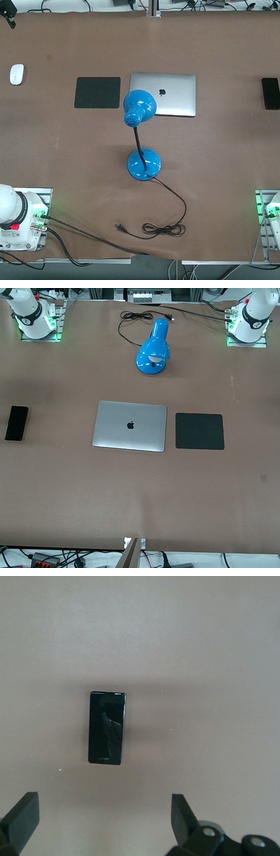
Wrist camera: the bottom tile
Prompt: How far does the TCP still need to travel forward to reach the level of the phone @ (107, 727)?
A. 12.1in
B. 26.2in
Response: A. 12.1in

